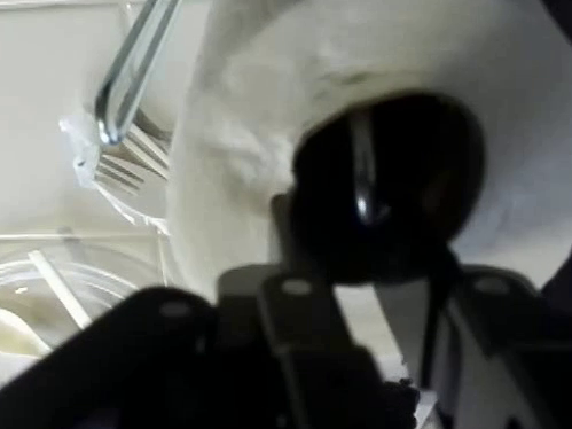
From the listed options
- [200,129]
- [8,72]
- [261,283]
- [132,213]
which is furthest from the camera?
[132,213]

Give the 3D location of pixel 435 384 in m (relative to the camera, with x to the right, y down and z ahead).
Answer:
(0.024, 0.028, 0.145)

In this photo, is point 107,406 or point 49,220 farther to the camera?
point 49,220

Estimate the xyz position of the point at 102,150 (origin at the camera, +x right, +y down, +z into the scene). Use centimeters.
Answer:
(-10.7, -3.7, 48.2)

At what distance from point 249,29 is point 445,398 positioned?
0.07 m

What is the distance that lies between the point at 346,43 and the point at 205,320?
2.23 inches

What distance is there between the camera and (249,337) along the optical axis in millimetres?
123

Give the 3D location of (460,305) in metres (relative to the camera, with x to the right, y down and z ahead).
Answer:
(0.026, 0.013, 0.130)

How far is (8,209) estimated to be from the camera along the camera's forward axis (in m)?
0.51

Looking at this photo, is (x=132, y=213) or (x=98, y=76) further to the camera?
(x=132, y=213)

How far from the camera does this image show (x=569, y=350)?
0.361ft

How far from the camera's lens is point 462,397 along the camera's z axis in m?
0.13

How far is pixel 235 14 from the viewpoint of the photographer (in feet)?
0.53

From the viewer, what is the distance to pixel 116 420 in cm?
10.3

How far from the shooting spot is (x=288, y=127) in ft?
0.51

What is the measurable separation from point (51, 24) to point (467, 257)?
33.8 centimetres

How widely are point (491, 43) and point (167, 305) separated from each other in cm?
7.4

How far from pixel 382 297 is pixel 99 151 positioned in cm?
33.7

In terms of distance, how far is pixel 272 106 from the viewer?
0.15 metres

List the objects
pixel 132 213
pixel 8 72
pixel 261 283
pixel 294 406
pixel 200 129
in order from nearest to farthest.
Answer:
pixel 294 406, pixel 261 283, pixel 200 129, pixel 8 72, pixel 132 213

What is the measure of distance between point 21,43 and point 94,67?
0.04m

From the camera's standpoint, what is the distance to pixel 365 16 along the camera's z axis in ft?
0.48

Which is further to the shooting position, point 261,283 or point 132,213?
point 132,213
